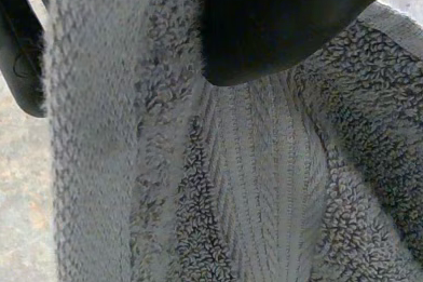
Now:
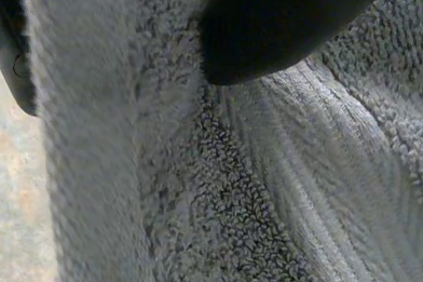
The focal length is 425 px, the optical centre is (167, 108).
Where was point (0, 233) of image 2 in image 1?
out of view
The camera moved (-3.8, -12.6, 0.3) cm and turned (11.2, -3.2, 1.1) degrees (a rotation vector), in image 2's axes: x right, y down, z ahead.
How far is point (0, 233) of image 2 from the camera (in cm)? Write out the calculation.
Same point in image 1: out of view, so can't triangulate
Depth by eye ≈ 60.6 cm
